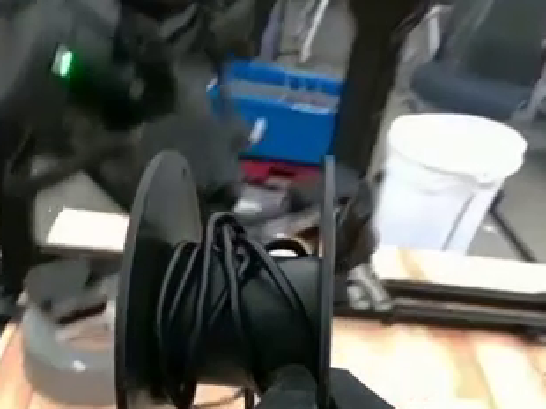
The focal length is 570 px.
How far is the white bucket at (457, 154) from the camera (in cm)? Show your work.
Physical span ~ 36.7 cm
Opposite edges: (385, 173), (496, 191)
Span in the image = sqrt((496 - 385)**2 + (191 - 173)**2) = 112 px
Depth = focal length * physical span / span in the image = 570 * 36.7 / 112 = 186.8 cm
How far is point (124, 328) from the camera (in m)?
0.11
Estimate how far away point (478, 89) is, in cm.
268.8
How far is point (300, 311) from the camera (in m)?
0.12
